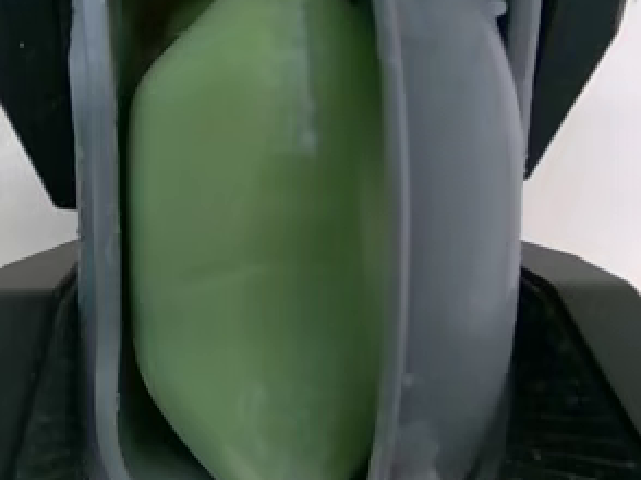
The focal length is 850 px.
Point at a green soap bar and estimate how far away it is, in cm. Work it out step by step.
Pixel: (258, 175)
Endpoints: (129, 243), (382, 243)
Size in the image = 382 - 129 = 253 px
Real size ~ 2.0 cm
Distance = focal length * real size / size in the image = 850 * 2.0 / 253 = 6.7 cm
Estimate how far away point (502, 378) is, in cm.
6.8
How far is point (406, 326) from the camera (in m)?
0.06
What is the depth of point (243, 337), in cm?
6.5
